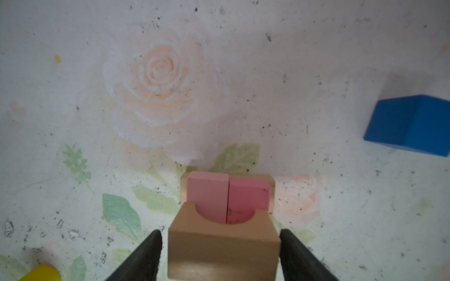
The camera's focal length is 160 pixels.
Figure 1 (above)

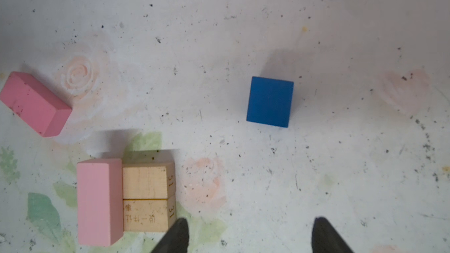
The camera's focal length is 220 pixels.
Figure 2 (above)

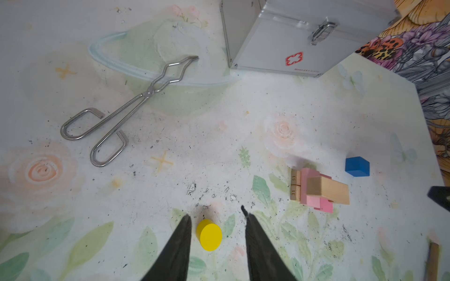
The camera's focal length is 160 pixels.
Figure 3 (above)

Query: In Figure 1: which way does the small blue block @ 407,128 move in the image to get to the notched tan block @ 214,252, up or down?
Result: down
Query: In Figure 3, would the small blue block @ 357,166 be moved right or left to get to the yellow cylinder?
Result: left
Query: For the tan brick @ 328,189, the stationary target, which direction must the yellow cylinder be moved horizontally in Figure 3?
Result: right
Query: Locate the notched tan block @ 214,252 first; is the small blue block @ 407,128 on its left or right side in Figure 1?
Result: right
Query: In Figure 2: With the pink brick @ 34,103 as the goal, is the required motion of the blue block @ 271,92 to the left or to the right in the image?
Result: left
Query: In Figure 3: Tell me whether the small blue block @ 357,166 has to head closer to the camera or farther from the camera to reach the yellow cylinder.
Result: closer
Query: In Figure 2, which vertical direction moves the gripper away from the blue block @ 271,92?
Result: down
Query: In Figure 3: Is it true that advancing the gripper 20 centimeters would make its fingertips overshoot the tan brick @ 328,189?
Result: Yes.
